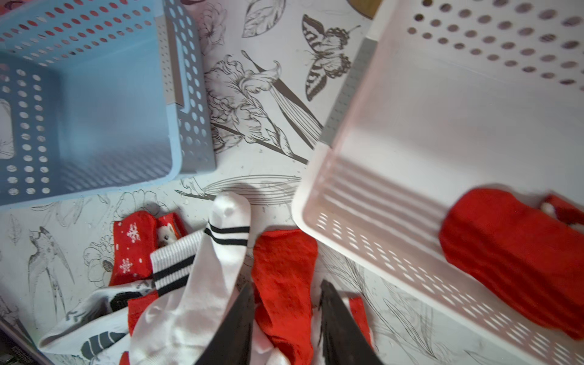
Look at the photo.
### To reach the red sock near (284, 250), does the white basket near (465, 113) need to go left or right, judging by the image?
left

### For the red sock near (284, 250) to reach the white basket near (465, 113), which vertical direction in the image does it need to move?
up

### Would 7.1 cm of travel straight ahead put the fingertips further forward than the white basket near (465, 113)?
no

